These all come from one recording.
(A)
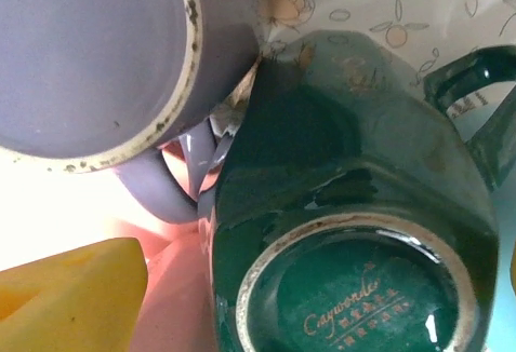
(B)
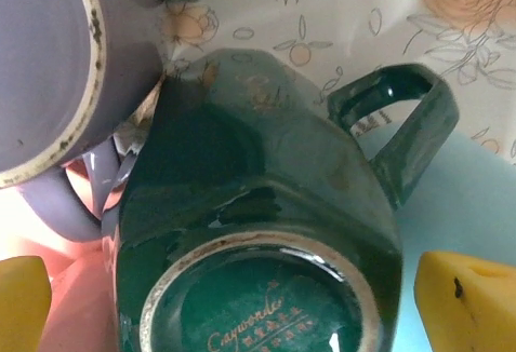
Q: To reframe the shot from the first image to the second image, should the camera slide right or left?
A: right
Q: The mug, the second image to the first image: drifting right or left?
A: right
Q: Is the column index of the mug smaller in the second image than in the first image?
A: yes
